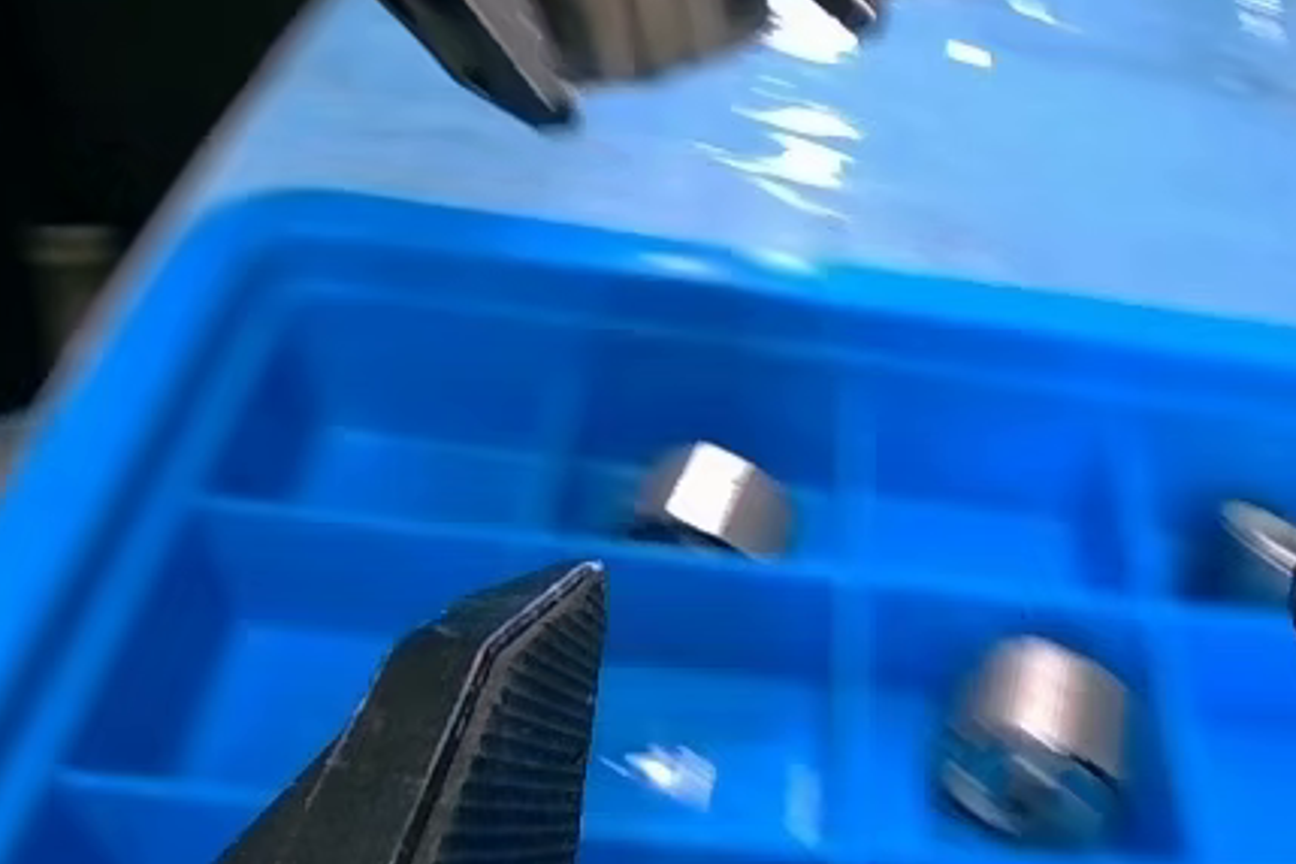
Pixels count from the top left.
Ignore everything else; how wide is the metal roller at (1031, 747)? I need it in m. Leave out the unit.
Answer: 0.027
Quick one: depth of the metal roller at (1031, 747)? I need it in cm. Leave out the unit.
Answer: 17.9
